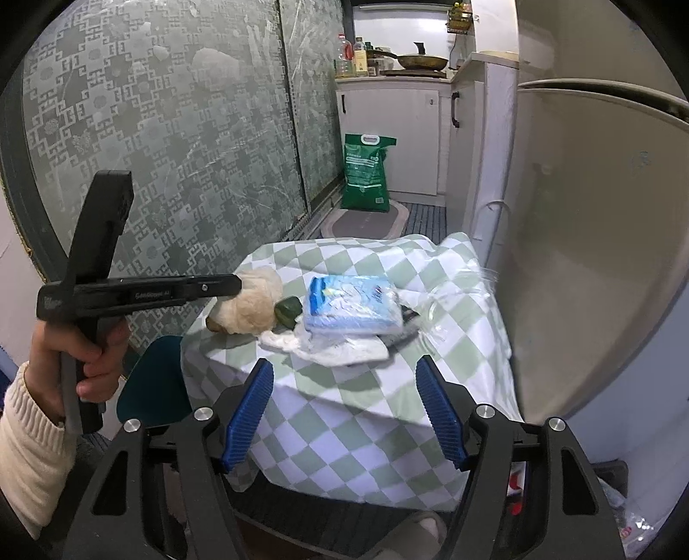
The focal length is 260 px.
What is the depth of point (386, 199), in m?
1.333
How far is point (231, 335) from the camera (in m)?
0.234
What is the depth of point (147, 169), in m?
0.391
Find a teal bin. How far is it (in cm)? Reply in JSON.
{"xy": [154, 397], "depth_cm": 42.6}
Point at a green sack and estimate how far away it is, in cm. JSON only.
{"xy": [364, 150], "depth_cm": 124.1}
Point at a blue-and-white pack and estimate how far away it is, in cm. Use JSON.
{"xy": [340, 304], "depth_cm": 20.0}
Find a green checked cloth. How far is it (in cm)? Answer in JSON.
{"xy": [350, 432], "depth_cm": 18.2}
